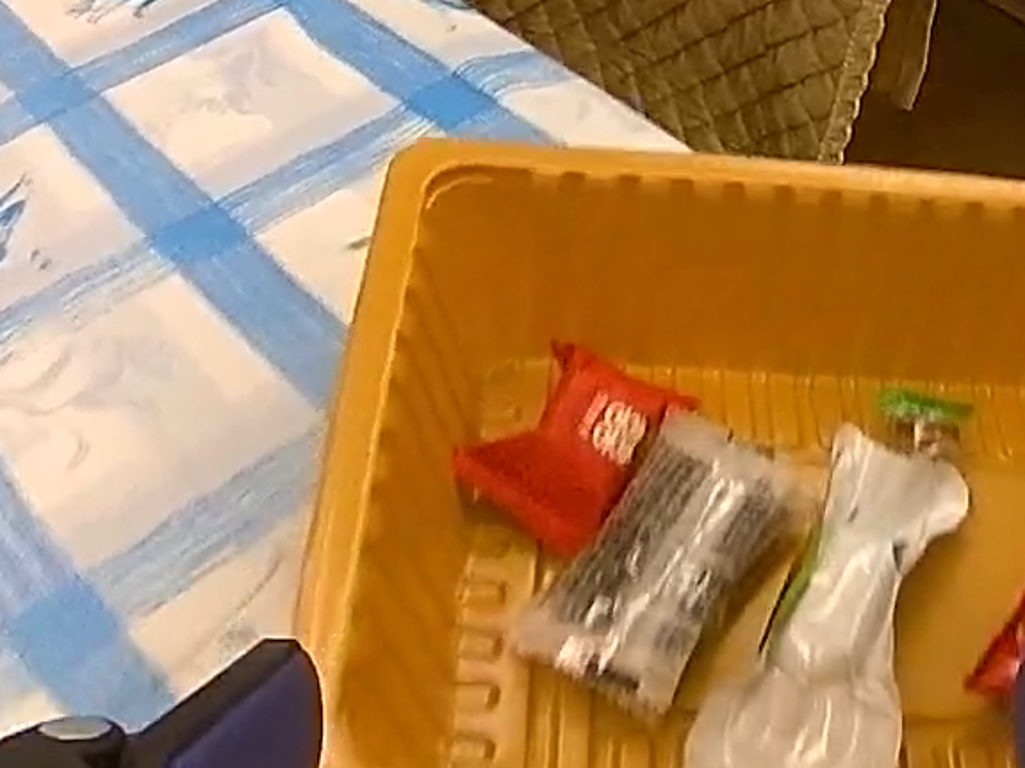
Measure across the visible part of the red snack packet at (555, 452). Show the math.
True span ≈ 5.3 cm
Opposite edges: (507, 514), (621, 370)
Span in the image = √((621 - 507)² + (514 - 370)²) = 184 px
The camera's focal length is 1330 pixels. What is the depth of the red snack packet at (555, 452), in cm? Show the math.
Distance = focal length × true span / span in the image = 1330 × 5.3 / 184 = 38.3 cm
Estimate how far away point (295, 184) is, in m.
0.47
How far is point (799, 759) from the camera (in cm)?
30.4
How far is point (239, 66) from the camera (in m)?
0.52
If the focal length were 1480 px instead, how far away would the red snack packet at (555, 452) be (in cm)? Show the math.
Distance = focal length × true span / span in the image = 1480 × 5.3 / 184 = 42.6 cm
